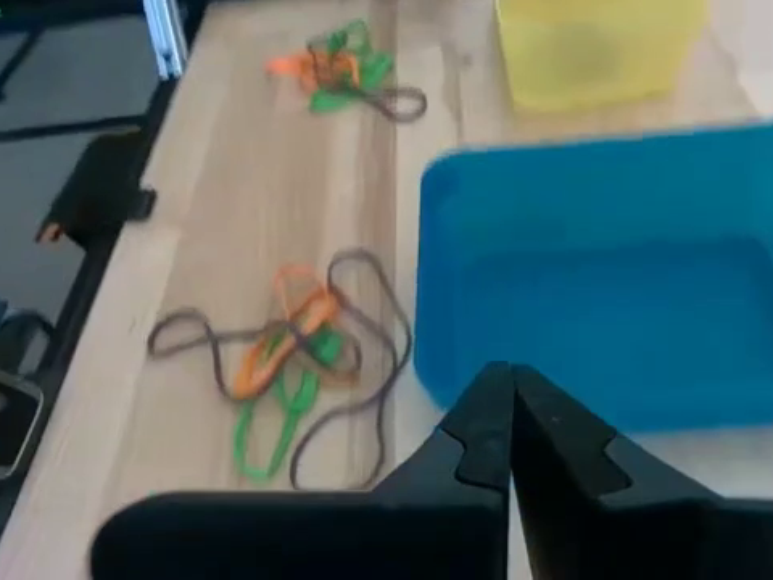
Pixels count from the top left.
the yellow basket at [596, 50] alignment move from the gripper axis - Right 2.8 inches, up 3.2 inches
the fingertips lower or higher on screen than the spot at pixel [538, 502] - Higher
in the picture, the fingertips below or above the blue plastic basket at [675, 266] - Below
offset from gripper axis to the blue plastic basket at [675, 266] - Right 4.0 inches, down 1.1 inches
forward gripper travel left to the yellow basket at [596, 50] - 10.1 inches
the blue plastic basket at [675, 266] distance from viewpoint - 10.9 inches
